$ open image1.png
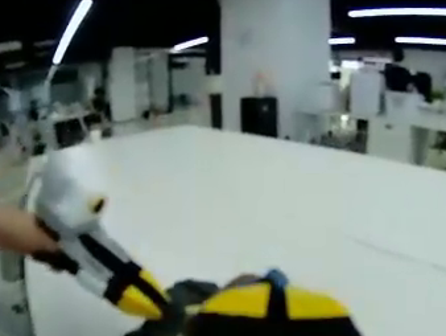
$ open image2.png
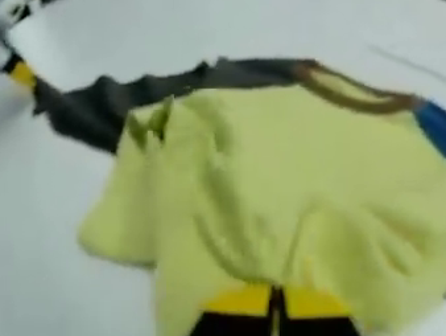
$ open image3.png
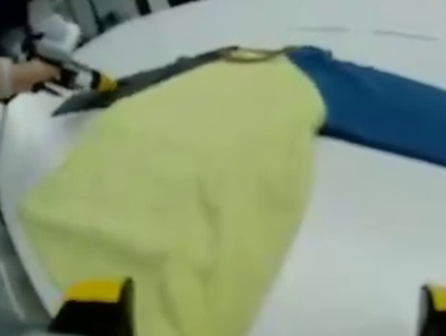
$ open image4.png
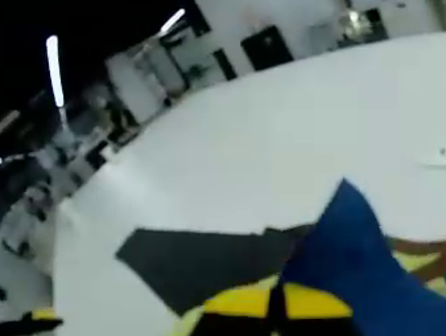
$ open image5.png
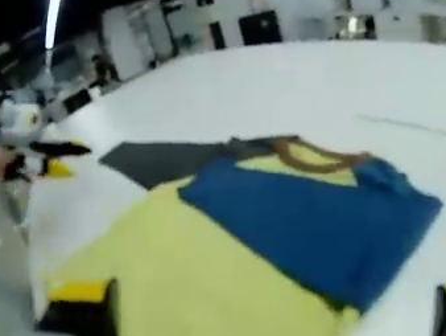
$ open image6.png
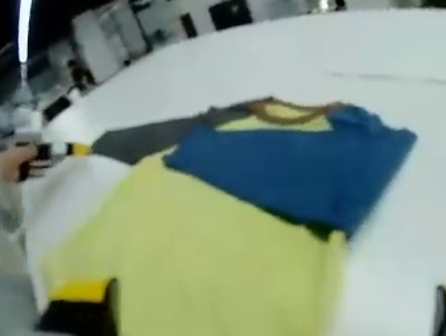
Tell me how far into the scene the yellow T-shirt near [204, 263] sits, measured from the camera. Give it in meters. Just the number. 0.24
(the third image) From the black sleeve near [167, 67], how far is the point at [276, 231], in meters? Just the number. 0.44
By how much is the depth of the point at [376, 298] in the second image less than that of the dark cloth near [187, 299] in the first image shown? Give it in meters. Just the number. 0.24
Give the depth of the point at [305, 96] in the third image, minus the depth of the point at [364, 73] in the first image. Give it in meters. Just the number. -1.87
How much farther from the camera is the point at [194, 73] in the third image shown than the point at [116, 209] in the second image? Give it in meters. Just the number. 0.24
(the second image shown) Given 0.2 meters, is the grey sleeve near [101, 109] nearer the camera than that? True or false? False.
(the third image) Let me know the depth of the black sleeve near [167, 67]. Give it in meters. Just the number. 0.52
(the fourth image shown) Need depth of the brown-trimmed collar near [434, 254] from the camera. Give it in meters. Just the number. 0.19
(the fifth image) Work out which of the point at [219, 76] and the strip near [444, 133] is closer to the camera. strip near [444, 133]
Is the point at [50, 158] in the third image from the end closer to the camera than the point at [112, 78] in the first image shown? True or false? True.
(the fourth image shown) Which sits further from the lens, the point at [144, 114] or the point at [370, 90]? point at [144, 114]
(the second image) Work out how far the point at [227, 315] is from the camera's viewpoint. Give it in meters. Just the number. 0.09
